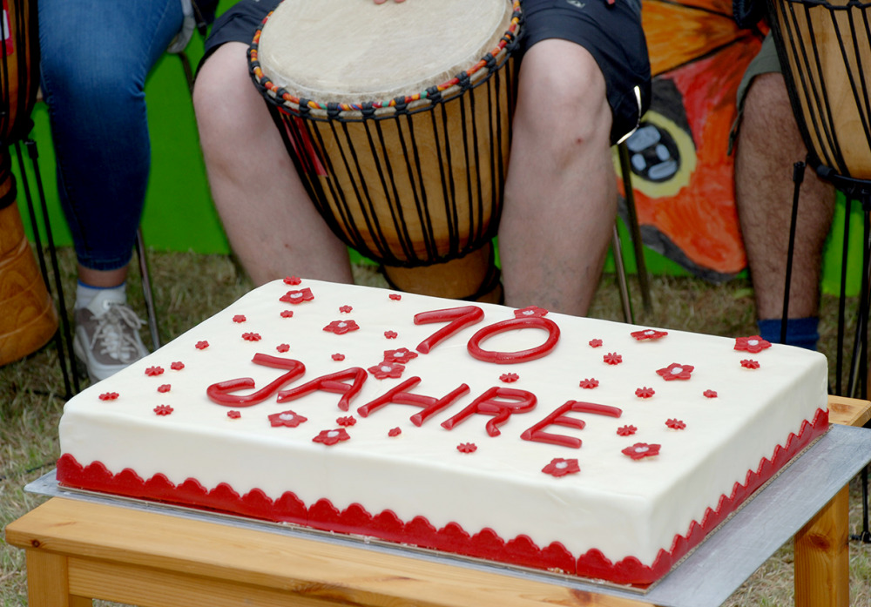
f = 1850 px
Prompt: Looking at this picture, how long is the white sheet cake? Answer in a sentence.
Response: It's about 0.74 m long.

Prompt: With the gripper opened to 0.05 m, will the white sneaker fit between the fingers? True or false?
Response: false

